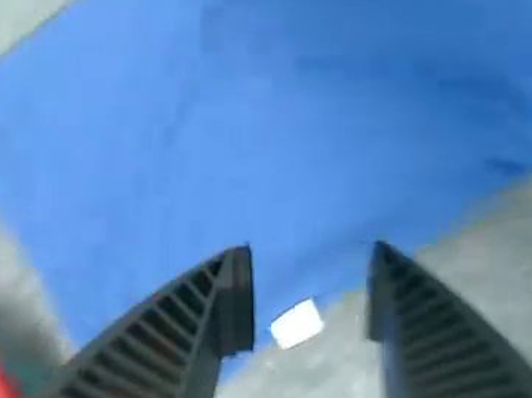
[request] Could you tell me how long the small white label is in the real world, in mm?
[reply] About 21 mm, I think.
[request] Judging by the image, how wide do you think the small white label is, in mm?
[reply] 13 mm wide.
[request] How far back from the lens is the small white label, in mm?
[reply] Its depth is about 252 mm.
